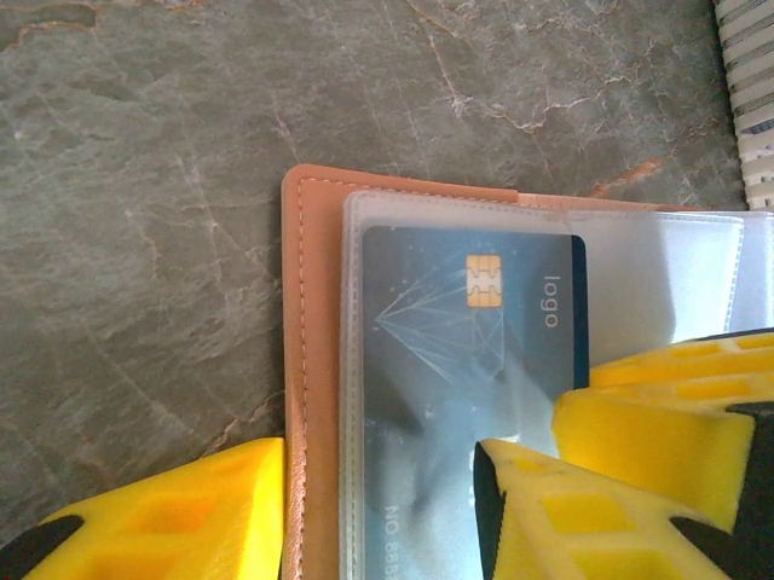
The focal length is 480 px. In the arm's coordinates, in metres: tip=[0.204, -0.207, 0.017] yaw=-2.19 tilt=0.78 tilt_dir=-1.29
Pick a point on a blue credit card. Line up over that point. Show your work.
Blue credit card: pixel (477, 320)
Where the gripper would land: (386, 466)
Offset right in the image ≈ 0.019 m
Offset up in the image ≈ 0.029 m
Image right, in the arm's axes = (cos(yaw), sin(yaw)) = (cos(-2.19), sin(-2.19)) = (-0.580, -0.814)
Image up, in the arm's axes = (-sin(yaw), cos(yaw)) = (0.814, -0.580)
Move = offset right · image right + offset up · image up = 0.019 · (-0.580, -0.814) + 0.029 · (0.814, -0.580) = (0.013, -0.032) m
Target = tip + move = (0.204, -0.207) + (0.013, -0.032) = (0.217, -0.239) m
Length of the move = √(0.013² + (-0.032)²) = 0.035 m
Lined up before the move (within 0.02 m)? 0.035 ≥ 0.02, so no
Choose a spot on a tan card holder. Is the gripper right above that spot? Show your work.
Tan card holder: pixel (316, 192)
Where the gripper would land: (386, 466)
Offset right in the image ≈ -0.011 m
Offset up in the image ≈ 0.057 m
Image right, in the arm's axes = (cos(yaw), sin(yaw)) = (cos(-2.19), sin(-2.19)) = (-0.580, -0.814)
Image up, in the arm's axes = (-sin(yaw), cos(yaw)) = (0.814, -0.580)
Move = offset right · image right + offset up · image up = -0.011 · (-0.580, -0.814) + 0.057 · (0.814, -0.580) = (0.053, -0.024) m
Target = tip + move = (0.204, -0.207) + (0.053, -0.024) = (0.257, -0.231) m
Length of the move = √(0.053² + (-0.024)²) = 0.058 m
Lined up (within 0.02 m)? 0.058 ≥ 0.02, so no
